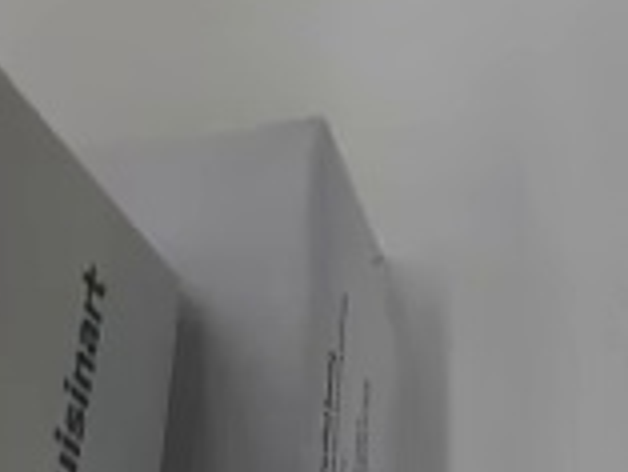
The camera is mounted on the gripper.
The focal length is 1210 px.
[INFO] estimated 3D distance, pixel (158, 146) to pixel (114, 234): 0.06 meters.
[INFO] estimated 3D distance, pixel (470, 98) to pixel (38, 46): 0.14 meters.
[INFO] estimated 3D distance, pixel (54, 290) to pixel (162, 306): 0.04 meters.
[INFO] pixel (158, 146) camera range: 0.26 meters.
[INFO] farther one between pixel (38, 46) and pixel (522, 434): Pixel (38, 46).
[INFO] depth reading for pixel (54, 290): 0.18 meters.
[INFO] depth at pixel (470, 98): 0.31 meters.
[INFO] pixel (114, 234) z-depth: 0.20 meters.
